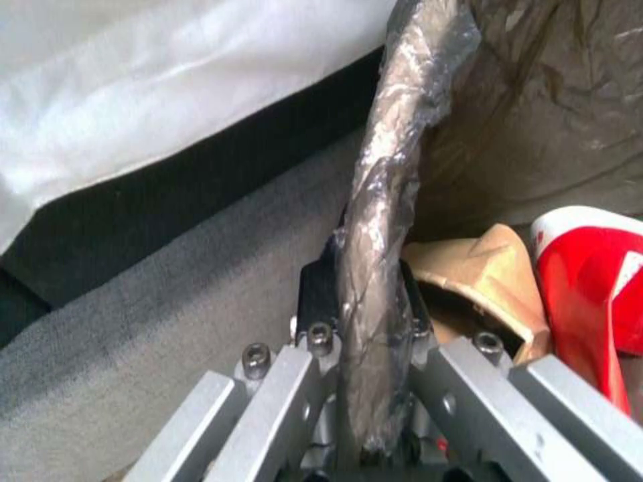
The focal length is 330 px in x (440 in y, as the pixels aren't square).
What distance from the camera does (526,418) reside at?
6.7 centimetres

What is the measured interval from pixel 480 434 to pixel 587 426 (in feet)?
0.067

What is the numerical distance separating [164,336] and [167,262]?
57 mm

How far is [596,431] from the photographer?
0.066 metres

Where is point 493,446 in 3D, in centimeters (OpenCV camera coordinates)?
(3.7, 3.3, 6.9)

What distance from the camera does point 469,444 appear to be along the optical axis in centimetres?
7.7

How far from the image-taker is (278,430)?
7.2 cm

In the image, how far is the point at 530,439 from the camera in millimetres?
64

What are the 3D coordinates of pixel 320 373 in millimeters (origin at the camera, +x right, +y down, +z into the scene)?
(0, 28, 95)

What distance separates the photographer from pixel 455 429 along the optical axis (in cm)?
8.2

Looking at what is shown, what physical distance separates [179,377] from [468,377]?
1.094 feet

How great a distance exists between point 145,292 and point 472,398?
0.984ft

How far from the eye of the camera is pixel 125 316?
0.970ft

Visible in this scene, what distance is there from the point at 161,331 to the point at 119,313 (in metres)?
0.040

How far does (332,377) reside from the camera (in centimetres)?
9.7

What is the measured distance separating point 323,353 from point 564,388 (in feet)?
0.197

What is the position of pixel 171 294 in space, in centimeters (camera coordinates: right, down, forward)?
(-14.2, 3.7, 31.5)

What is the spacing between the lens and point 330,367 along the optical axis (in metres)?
0.097
